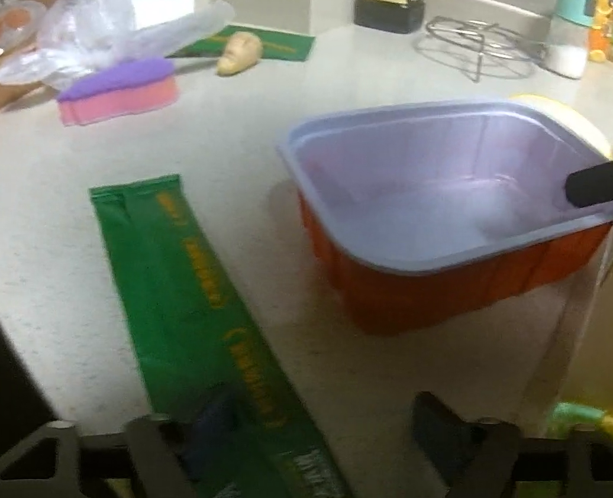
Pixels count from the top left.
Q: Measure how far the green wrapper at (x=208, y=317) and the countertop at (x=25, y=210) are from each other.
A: approx. 6.9in
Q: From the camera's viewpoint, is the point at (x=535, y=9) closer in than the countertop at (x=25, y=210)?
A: nope
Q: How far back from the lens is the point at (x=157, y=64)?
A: approx. 14.3in
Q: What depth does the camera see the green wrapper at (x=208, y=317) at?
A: approx. 7.5in
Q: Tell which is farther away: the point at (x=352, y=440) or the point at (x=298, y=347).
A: the point at (x=298, y=347)
